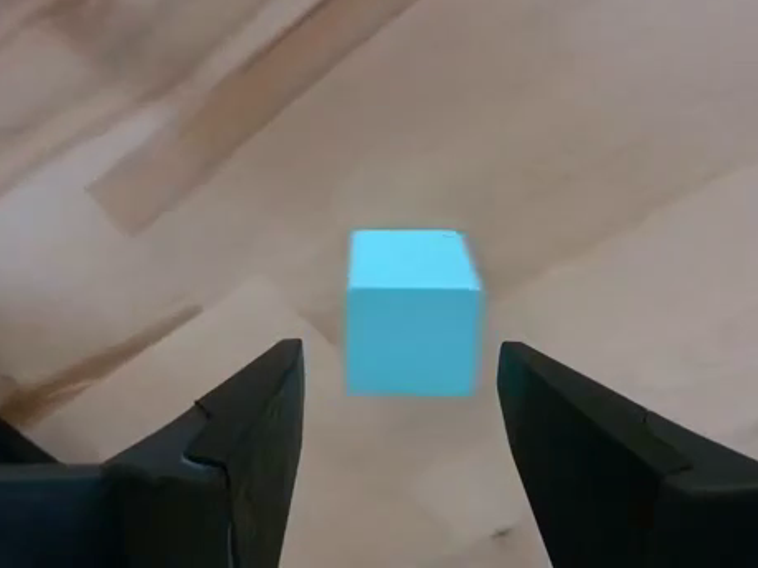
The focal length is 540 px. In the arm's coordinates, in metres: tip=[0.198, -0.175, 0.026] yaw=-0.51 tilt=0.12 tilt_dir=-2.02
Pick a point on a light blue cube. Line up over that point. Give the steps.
Light blue cube: at (416, 293)
Spot straight below the gripper: (412, 339)
Offset right in the image ≈ 0.001 m
Offset up in the image ≈ 0.011 m
Image right, in the arm's axes = (cos(yaw), sin(yaw)) = (cos(-0.51), sin(-0.51)) = (0.873, -0.488)
Image up, in the arm's axes = (-sin(yaw), cos(yaw)) = (0.488, 0.873)
Move = offset right × image right + offset up × image up = 0.001 × (0.873, -0.488) + 0.011 × (0.488, 0.873) = (0.006, 0.009) m
New position = tip + move = (0.198, -0.175) + (0.006, 0.009) = (0.204, -0.166) m
Length of the move = √(0.006² + 0.009²) = 0.011 m
Lined up before the move (within 0.02 m)? 0.011 < 0.02, so yes
